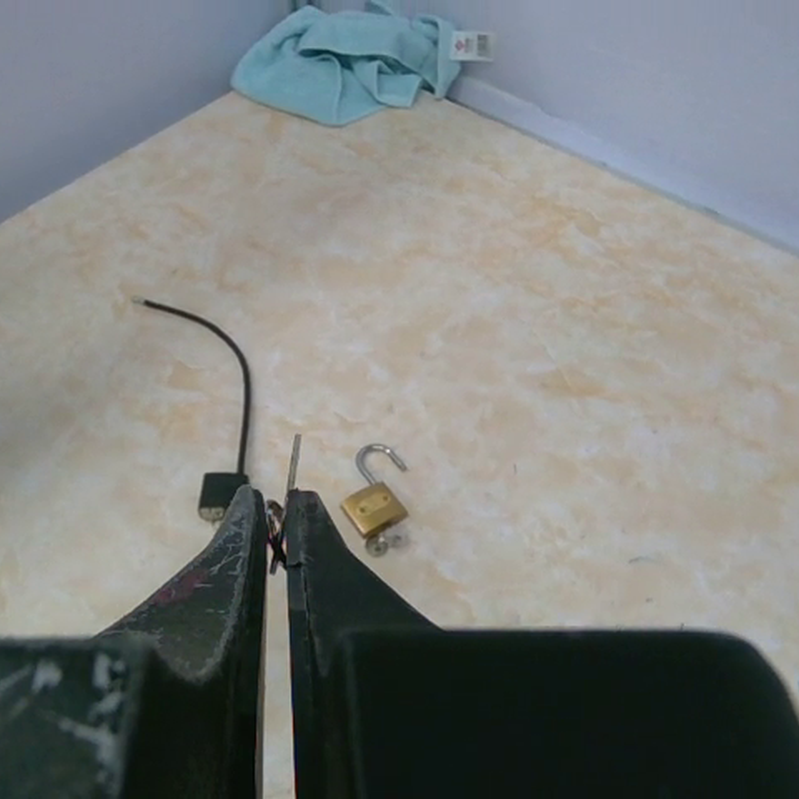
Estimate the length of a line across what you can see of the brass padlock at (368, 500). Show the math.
Real span ≈ 3.8 cm
Opposite edges: (345, 500), (398, 500)
Apparent span = 398 - 345 = 53 px
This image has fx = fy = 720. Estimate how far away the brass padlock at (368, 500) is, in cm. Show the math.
Depth = focal length * real span / apparent span = 720 * 3.8 / 53 = 51.6 cm
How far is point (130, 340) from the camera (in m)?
0.647
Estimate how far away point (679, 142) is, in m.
0.686
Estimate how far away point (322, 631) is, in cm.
7.5
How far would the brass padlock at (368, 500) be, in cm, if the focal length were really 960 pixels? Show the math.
Depth = focal length * real span / apparent span = 960 * 3.8 / 53 = 68.8 cm
